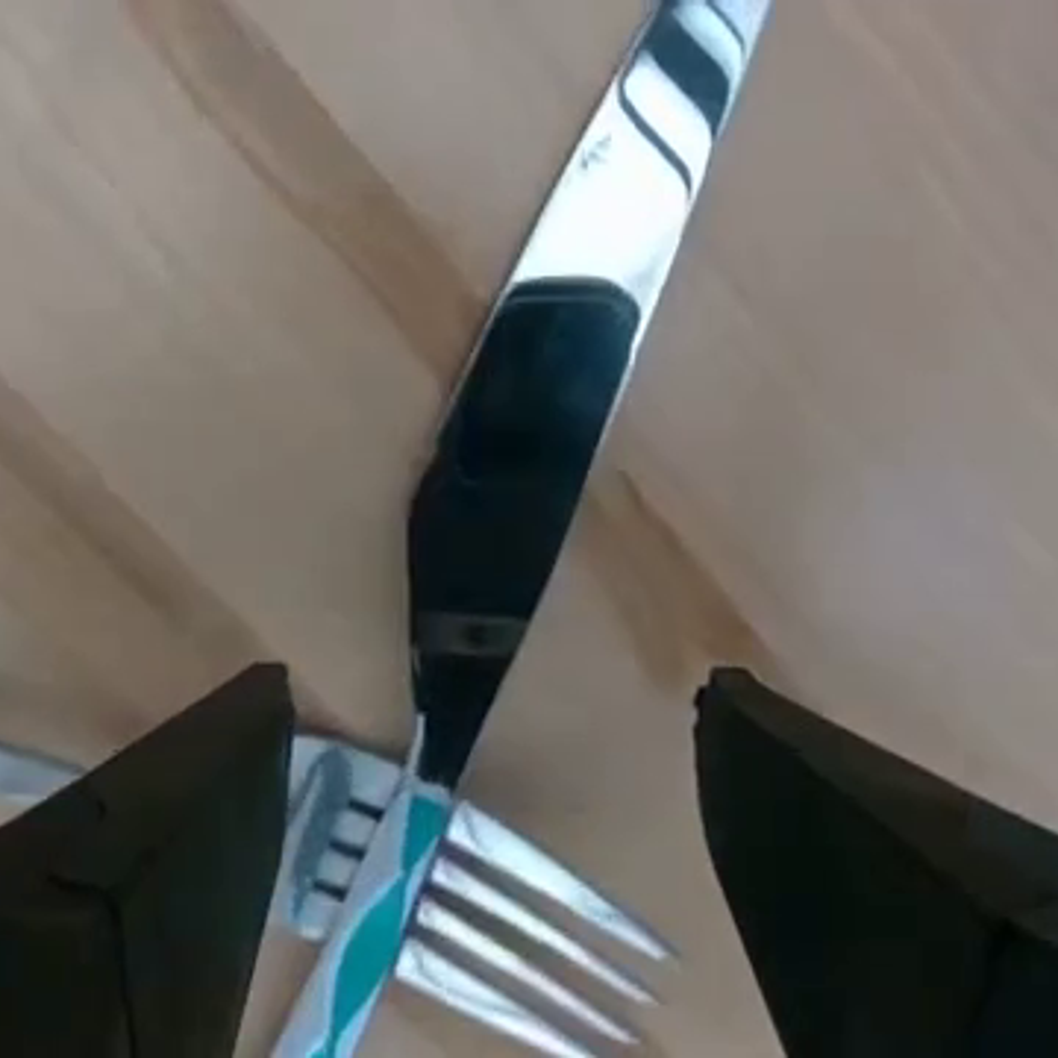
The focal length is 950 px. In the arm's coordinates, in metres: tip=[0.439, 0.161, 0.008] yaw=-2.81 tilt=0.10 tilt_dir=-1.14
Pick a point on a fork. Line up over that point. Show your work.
Fork: at (471, 900)
Going straight down, the gripper lands at: (493, 681)
Error right in the picture ≈ -0.002 m
Error up in the picture ≈ -0.032 m
Picture right, in the arm's axes = (cos(yaw), sin(yaw)) = (cos(-2.81), sin(-2.81)) = (-0.946, -0.326)
Picture up, in the arm's axes = (-sin(yaw), cos(yaw)) = (0.326, -0.946)
Move = error right × picture right + error up × picture up = -0.002 × (-0.946, -0.326) + (-0.032) × (0.326, -0.946) = (-0.009, 0.031) m
New position = tip + move = (0.439, 0.161) + (-0.009, 0.031) = (0.430, 0.192) m
Distance to move = √((-0.009)² + 0.031²) = 0.032 m
Lined up to begin with (within 0.02 m)? 0.032 ≥ 0.02, so no
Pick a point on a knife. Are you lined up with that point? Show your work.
Knife: at (524, 442)
Going straight down, the gripper lands at: (493, 681)
Error right in the picture ≈ 0.003 m
Error up in the picture ≈ 0.028 m
Picture right, in the arm's axes = (cos(yaw), sin(yaw)) = (cos(-2.81), sin(-2.81)) = (-0.946, -0.326)
Picture up, in the arm's axes = (-sin(yaw), cos(yaw)) = (0.326, -0.946)
Move = error right × picture right + error up × picture up = 0.003 × (-0.946, -0.326) + 0.028 × (0.326, -0.946) = (0.006, -0.027) m
New position = tip + move = (0.439, 0.161) + (0.006, -0.027) = (0.445, 0.134) m
Distance to move = √(0.006² + (-0.027)²) = 0.028 m
Lined up (within 0.02 m)? 0.028 ≥ 0.02, so no
